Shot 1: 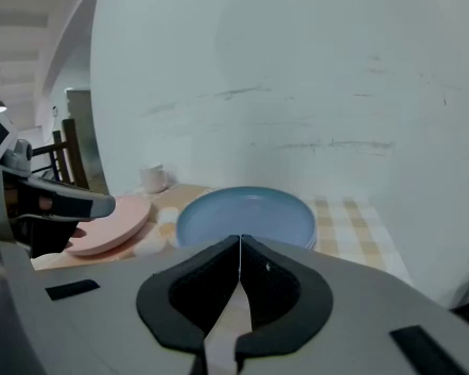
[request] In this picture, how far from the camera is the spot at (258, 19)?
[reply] 27.3 centimeters
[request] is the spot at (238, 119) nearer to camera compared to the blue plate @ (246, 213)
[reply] No
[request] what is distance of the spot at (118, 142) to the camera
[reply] 71.4 centimeters
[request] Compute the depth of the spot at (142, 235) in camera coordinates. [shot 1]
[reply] 32.3 centimeters
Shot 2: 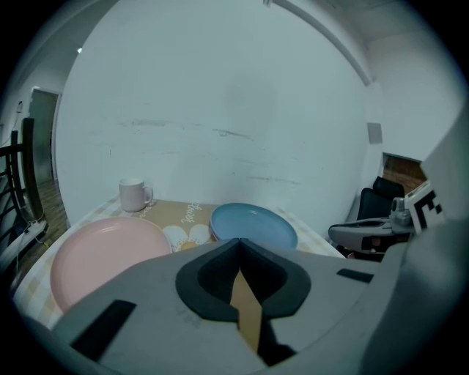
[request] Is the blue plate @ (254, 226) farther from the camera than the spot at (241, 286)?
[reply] Yes
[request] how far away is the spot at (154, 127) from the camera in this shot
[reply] 30.8 centimeters
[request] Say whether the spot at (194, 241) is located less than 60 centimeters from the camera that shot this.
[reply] Yes
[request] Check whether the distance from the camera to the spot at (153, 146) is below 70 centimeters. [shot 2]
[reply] Yes
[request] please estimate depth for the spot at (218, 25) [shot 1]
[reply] 31.4 centimeters
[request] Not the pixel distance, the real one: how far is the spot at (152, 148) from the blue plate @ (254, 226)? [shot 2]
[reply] 44.5 centimeters
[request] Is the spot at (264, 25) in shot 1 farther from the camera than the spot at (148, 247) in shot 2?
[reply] Yes
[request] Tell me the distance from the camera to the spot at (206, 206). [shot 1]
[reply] 36.5 centimeters
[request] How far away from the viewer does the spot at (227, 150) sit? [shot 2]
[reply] 39.7 centimeters
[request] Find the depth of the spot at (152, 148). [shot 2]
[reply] 32.8 centimeters
